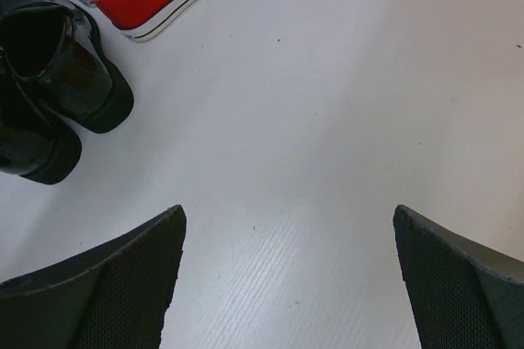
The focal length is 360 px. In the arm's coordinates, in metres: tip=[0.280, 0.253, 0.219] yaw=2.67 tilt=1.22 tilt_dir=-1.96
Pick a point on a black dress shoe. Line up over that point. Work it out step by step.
Black dress shoe: at (50, 39)
Where the gripper would land: (338, 258)
Offset right in the picture ~ -0.314 m
Offset up in the picture ~ 0.248 m
Picture right, in the arm's axes = (cos(yaw), sin(yaw)) = (cos(2.67), sin(2.67)) = (-0.891, 0.454)
Picture up, in the arm's axes = (-sin(yaw), cos(yaw)) = (-0.454, -0.891)
Move = offset right * picture right + offset up * picture up = -0.314 * (-0.891, 0.454) + 0.248 * (-0.454, -0.891) = (0.167, -0.364) m
Target = tip + move = (0.280, 0.253) + (0.167, -0.364) = (0.447, -0.111) m
Length of the move = sqrt(0.167**2 + (-0.364)**2) = 0.400 m
Lined up before moving (within 0.02 m)? 0.400 >= 0.02, so no
